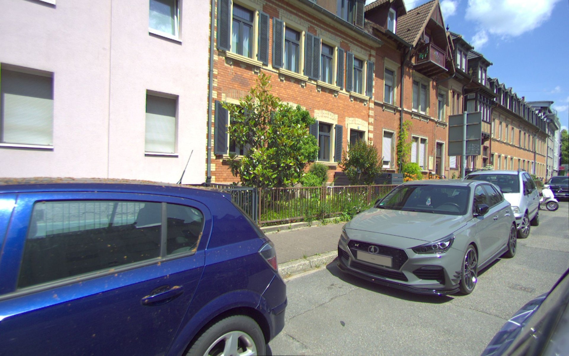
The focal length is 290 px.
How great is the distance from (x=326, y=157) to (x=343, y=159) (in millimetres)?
2227

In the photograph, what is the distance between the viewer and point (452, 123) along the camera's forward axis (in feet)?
49.7

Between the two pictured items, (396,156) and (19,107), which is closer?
(19,107)

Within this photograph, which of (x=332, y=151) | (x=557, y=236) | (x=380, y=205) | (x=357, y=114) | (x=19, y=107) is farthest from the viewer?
(x=357, y=114)

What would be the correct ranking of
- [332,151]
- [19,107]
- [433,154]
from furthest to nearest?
1. [433,154]
2. [332,151]
3. [19,107]

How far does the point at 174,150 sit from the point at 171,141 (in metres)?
0.29

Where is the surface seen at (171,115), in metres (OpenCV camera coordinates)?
(-3.17, -1.65, 8.51)

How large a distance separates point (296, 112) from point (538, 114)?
4775 centimetres

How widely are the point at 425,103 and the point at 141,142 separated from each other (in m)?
16.8

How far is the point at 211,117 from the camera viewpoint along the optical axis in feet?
29.3

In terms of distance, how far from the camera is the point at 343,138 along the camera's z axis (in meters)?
13.3

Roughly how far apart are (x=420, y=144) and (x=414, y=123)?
55.8 inches

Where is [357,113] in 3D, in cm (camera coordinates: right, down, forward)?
(365, -279, 1393)

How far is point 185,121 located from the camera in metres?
8.50

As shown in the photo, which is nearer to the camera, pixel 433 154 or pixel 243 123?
pixel 243 123

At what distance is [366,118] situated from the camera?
14393 millimetres

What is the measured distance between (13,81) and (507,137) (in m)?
37.8

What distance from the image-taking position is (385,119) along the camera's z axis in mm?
15520

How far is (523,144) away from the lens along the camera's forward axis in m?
34.7

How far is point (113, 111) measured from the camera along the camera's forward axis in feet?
24.0

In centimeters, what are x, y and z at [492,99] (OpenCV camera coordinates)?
(1738, -590, 2411)

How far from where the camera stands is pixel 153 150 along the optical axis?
818 centimetres

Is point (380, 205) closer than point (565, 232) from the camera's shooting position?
Yes
